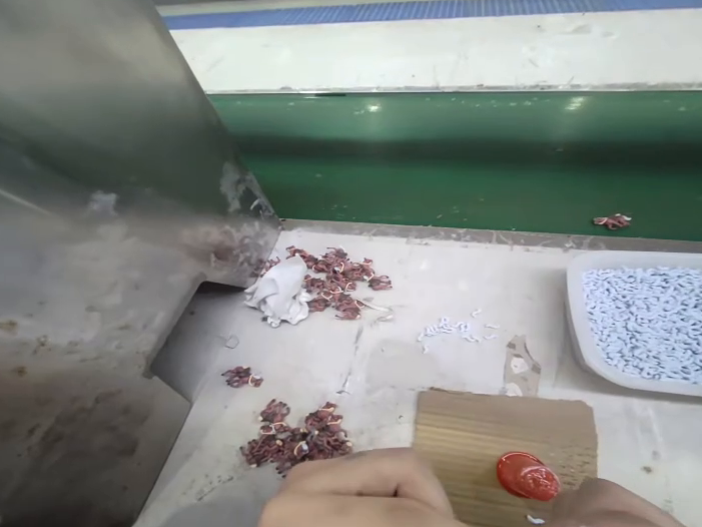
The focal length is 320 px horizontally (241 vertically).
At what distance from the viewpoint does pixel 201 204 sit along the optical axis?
267 mm

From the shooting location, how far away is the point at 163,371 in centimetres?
30.7

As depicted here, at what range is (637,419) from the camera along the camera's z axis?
22.8cm

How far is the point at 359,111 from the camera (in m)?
0.61

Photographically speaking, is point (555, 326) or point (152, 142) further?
point (555, 326)

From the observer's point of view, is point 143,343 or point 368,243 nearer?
point 143,343

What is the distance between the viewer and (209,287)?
14.46 inches

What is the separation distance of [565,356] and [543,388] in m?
0.05

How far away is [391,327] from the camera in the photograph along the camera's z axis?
0.31 meters

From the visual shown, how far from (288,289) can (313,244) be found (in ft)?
0.34

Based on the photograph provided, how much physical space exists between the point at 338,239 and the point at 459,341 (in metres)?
0.21

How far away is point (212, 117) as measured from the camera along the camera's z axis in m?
0.27

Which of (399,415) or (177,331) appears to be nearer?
(399,415)

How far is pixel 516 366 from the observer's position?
0.874ft

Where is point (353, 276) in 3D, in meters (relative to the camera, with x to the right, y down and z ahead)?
(0.003, 0.019, 0.342)

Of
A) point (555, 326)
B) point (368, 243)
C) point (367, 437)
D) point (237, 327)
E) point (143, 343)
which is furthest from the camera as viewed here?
point (368, 243)

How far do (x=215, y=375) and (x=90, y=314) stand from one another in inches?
6.12

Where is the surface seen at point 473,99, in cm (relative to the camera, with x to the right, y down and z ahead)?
(20.7, -36.0, 59.1)

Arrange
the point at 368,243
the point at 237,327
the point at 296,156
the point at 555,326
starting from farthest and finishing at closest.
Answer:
the point at 296,156 > the point at 368,243 > the point at 237,327 > the point at 555,326

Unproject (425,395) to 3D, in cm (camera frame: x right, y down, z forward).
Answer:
(6.5, 15.3, 25.6)

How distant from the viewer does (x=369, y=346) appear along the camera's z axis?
0.30m

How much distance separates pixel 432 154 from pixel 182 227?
0.40 m

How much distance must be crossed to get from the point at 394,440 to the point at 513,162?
48.6 cm
